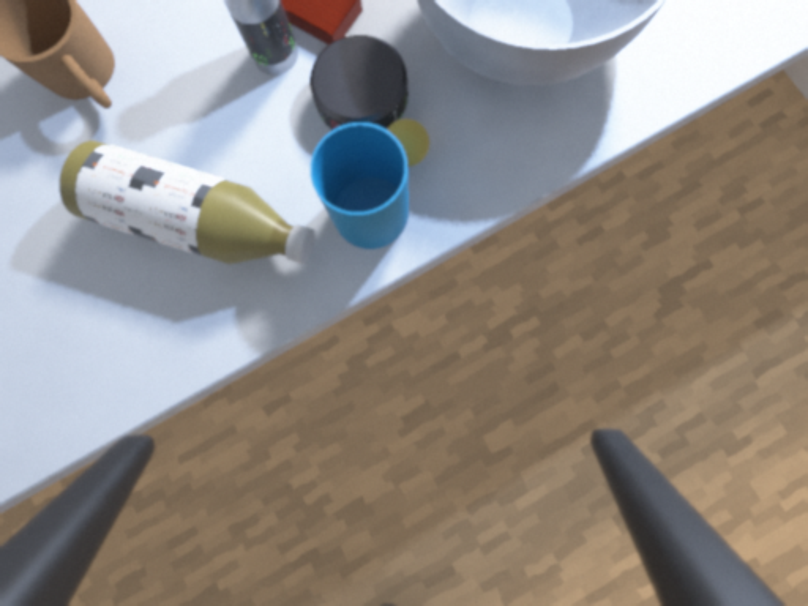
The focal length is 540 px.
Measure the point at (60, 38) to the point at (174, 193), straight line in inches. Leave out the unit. 9
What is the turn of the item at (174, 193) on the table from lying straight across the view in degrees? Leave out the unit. 18
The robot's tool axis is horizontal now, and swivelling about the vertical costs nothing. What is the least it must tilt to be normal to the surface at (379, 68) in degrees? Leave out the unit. 90
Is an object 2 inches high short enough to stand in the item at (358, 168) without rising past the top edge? Yep.
